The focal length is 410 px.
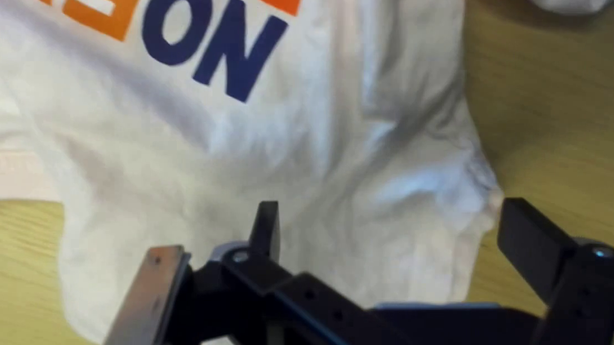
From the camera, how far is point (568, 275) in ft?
0.313

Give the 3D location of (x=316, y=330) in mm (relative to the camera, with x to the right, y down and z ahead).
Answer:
(2, 32, 81)

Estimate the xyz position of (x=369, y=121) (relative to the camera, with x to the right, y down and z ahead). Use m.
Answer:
(0.031, -0.025, 0.201)

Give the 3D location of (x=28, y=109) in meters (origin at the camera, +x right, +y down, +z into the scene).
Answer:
(-0.141, -0.032, 0.212)

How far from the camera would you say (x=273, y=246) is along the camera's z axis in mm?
132

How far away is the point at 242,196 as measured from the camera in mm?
211

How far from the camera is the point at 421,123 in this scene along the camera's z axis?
201mm

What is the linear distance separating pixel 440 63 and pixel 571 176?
0.094 meters

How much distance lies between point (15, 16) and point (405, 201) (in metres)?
0.214

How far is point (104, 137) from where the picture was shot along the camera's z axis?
0.683 ft

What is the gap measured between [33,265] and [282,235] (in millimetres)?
142

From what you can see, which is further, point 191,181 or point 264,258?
point 191,181

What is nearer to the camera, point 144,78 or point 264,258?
point 264,258

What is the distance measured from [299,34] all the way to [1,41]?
0.148 meters

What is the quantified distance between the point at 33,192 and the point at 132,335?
17.9 cm

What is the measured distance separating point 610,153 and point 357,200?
0.132m

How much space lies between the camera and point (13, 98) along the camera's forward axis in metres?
0.212

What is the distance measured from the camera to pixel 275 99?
199mm

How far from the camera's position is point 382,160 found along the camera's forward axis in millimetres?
208

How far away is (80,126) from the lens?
8.22 inches

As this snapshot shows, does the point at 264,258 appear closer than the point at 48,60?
Yes
